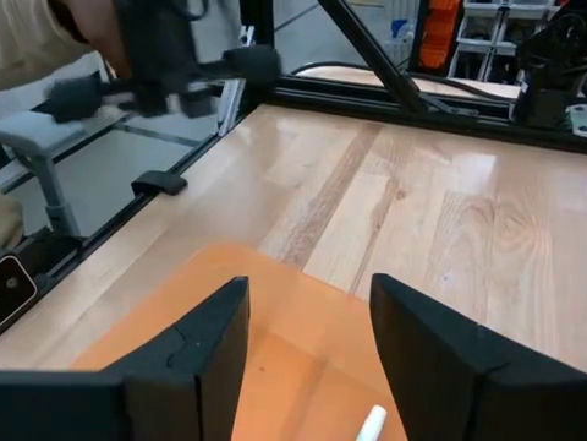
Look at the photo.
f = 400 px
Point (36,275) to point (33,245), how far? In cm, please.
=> 2.4
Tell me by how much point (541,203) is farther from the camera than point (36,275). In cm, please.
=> 9.2
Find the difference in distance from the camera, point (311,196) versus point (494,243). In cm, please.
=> 5.6
